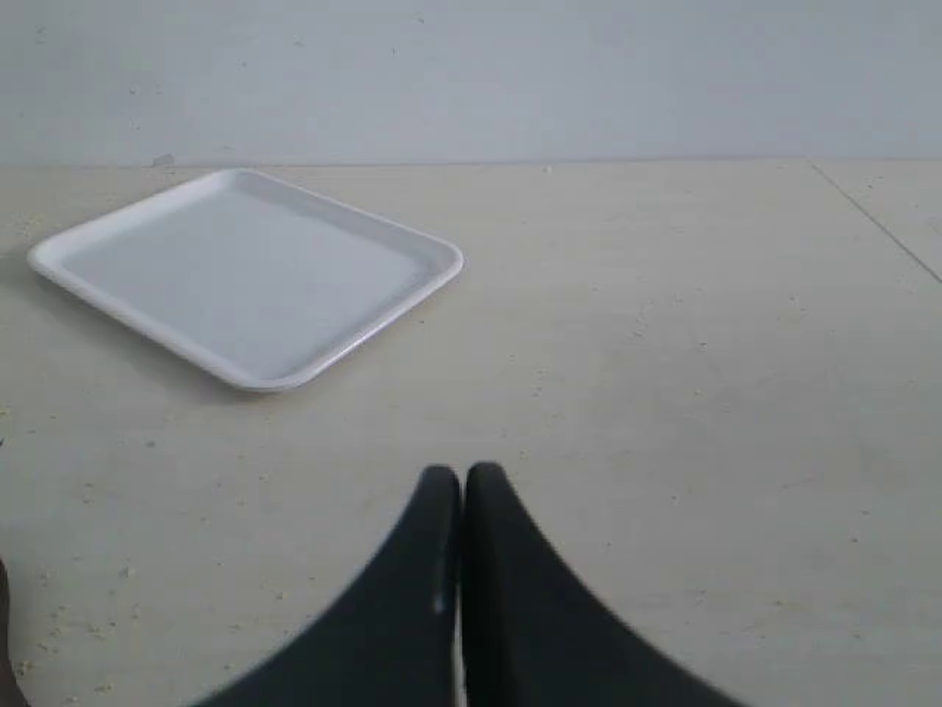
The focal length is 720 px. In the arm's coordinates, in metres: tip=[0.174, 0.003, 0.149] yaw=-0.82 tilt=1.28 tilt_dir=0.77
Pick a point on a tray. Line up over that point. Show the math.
Tray: at (243, 282)
Where the gripper would land: below the image
Gap right in the image ≈ -0.155 m
Gap up in the image ≈ 0.337 m
Image right, in the arm's axes = (cos(yaw), sin(yaw)) = (cos(-0.82), sin(-0.82)) = (0.682, -0.731)
Image up, in the arm's axes = (-sin(yaw), cos(yaw)) = (0.731, 0.682)
Move = gap right × image right + gap up × image up = -0.155 × (0.682, -0.731) + 0.337 × (0.731, 0.682) = (0.141, 0.343) m
Goal = tip + move = (0.174, 0.003) + (0.141, 0.343) = (0.315, 0.346) m
Length of the move = √(0.141² + 0.343²) = 0.371 m
Already lined up (within 0.02 m)? 0.371 ≥ 0.02, so no
